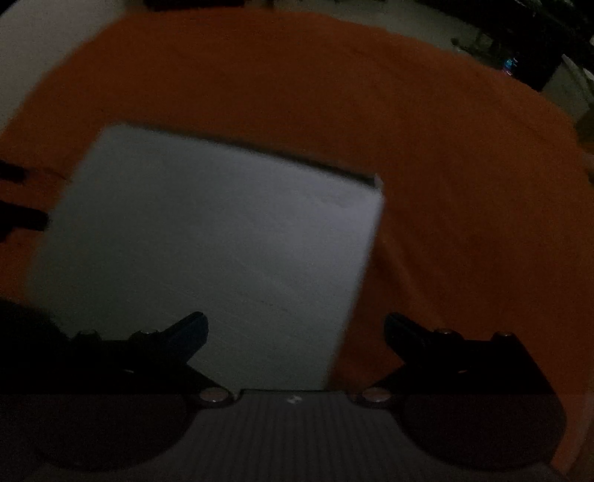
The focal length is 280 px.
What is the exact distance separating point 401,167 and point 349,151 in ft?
0.267

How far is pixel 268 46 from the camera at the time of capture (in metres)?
0.509

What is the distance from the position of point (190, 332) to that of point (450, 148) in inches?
18.37

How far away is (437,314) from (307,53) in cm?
57.0

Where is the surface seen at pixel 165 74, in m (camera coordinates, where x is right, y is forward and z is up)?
(-0.315, 0.485, 0.415)

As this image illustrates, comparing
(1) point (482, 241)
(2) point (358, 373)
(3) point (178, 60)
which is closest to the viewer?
(2) point (358, 373)

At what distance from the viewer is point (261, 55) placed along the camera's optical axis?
49.4cm

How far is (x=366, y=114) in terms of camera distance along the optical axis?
0.417 m

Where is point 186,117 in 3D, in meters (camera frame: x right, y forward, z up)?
(-0.206, 0.422, 0.243)

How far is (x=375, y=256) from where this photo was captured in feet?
1.078

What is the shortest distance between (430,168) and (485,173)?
111 millimetres

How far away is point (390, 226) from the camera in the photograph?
1.126 ft

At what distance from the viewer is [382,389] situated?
0.060m

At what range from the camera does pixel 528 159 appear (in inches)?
15.60

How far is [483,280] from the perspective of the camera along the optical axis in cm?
31.8

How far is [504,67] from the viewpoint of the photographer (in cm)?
103.8

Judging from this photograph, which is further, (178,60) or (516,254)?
(178,60)

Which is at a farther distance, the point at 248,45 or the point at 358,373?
the point at 248,45

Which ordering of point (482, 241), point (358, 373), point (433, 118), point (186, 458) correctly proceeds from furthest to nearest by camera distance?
point (433, 118)
point (482, 241)
point (358, 373)
point (186, 458)

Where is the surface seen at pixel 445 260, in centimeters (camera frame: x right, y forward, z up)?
(18.9, 32.8, -1.0)

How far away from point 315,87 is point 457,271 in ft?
1.295

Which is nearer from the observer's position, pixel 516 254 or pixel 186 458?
pixel 186 458

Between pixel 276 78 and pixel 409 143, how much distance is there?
0.282 m
